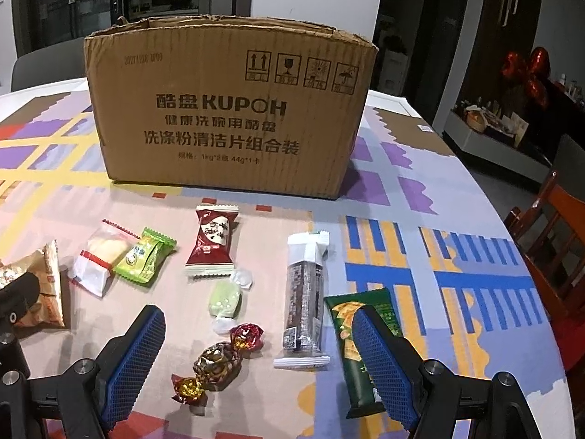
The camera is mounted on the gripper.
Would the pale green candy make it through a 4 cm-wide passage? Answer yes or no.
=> Yes.
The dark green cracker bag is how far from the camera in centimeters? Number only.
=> 13.4
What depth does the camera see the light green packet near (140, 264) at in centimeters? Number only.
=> 19.3
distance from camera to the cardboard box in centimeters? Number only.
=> 20.3
